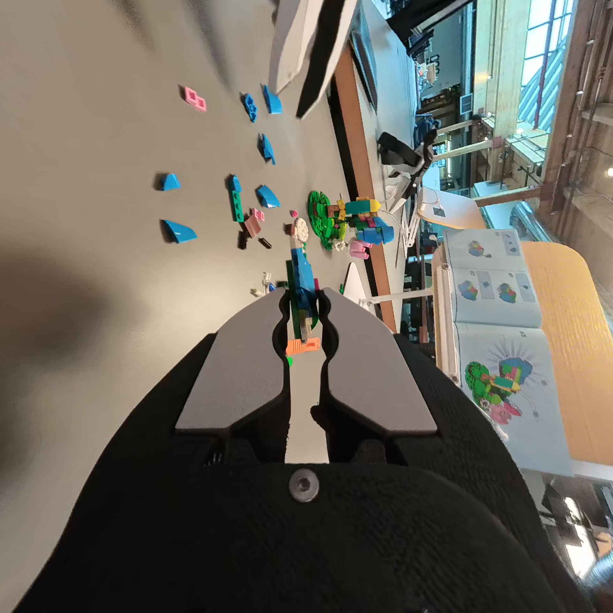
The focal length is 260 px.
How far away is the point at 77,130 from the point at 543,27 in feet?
25.105

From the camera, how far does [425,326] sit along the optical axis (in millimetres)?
2190

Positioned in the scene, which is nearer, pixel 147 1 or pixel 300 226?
pixel 147 1

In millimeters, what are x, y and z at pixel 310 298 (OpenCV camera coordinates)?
(2, -4, 124)

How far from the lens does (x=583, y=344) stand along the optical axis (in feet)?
1.229

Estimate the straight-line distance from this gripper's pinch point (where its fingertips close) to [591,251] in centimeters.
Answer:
647.8

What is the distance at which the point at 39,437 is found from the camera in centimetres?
10.5

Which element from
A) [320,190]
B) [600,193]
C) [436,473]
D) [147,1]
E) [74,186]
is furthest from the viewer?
[600,193]

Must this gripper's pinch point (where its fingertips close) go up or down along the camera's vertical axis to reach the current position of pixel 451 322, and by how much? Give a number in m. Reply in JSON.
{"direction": "down", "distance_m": 0.033}

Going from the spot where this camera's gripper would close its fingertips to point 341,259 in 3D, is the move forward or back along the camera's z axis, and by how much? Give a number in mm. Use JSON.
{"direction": "forward", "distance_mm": 317}

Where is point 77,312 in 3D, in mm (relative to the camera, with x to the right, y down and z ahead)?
(-106, 3, 119)

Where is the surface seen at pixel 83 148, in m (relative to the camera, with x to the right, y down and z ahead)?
(-0.107, -0.076, 0.124)

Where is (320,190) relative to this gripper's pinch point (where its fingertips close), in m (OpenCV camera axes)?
(0.022, -0.168, 0.244)

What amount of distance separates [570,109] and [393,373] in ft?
22.325

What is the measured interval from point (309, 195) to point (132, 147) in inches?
9.42

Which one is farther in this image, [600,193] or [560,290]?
[600,193]

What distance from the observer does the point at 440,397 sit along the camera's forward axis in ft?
0.235

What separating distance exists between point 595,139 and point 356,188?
6296 millimetres

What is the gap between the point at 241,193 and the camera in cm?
22.6

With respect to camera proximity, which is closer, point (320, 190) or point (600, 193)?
point (320, 190)

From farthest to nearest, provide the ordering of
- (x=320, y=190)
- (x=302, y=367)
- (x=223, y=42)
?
(x=320, y=190) → (x=302, y=367) → (x=223, y=42)

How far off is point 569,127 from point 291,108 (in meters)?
6.628

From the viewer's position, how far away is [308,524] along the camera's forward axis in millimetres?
45

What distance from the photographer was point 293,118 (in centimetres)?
32.0

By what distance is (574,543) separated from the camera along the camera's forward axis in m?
1.055

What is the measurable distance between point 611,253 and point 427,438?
6.119 metres

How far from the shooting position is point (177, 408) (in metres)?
0.068
